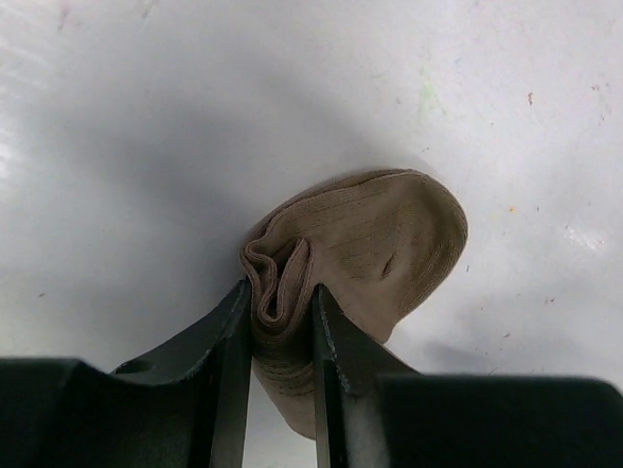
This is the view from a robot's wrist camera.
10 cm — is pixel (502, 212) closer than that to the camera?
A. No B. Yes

A.

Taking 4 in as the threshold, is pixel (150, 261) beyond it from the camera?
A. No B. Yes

B.

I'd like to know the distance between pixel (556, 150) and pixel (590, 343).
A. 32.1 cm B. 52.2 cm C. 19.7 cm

C.

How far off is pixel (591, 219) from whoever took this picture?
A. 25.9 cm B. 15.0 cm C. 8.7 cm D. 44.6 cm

A.

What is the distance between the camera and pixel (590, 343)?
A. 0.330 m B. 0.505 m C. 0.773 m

A.

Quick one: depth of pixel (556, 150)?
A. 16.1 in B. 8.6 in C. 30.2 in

B.

